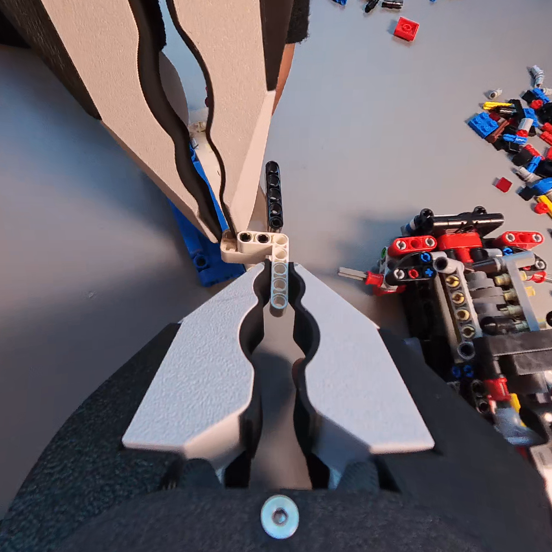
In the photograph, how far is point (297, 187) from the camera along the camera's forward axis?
19.7 centimetres

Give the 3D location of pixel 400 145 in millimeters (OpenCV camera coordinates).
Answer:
(85, -88, 219)

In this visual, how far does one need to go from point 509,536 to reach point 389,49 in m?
0.30

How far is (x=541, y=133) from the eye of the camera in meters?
0.24

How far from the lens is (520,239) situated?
0.17 m

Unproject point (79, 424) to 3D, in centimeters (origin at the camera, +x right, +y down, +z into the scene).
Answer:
(-4.2, 3.2, 6.6)

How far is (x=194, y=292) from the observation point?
166 millimetres

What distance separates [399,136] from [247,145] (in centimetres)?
14.8

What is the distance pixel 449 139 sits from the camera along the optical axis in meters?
0.23

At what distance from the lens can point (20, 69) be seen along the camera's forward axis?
0.20m

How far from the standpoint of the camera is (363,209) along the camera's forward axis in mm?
197

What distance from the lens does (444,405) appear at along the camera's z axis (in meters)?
0.07

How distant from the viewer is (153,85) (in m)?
0.12

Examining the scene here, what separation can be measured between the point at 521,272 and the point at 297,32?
0.471 feet

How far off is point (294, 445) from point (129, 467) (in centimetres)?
10.4

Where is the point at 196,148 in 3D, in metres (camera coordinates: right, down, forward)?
(-0.044, -0.070, 0.182)

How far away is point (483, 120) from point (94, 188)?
26.3cm

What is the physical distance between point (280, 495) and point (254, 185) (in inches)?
4.40
